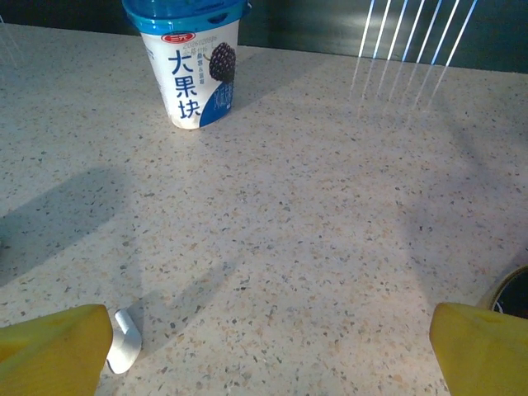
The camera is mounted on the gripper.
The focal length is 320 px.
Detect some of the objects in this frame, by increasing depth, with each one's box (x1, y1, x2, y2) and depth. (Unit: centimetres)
white plastic hook: [106, 309, 142, 374], 15.4 cm
blue white yogurt cup: [123, 0, 251, 130], 23.2 cm

